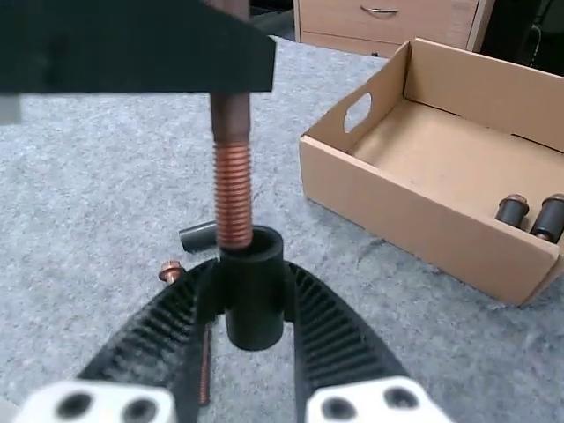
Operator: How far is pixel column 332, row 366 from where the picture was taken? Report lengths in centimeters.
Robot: It's 8.7 cm away.
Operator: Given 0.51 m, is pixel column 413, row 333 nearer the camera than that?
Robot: Yep
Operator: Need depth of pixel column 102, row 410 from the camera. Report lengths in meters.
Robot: 0.070 m, roughly.
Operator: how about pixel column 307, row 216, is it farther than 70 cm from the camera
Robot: Nope
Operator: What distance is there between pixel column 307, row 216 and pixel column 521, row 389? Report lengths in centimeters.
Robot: 18.5 cm
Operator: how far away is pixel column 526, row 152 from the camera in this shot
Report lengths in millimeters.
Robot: Around 354 mm.
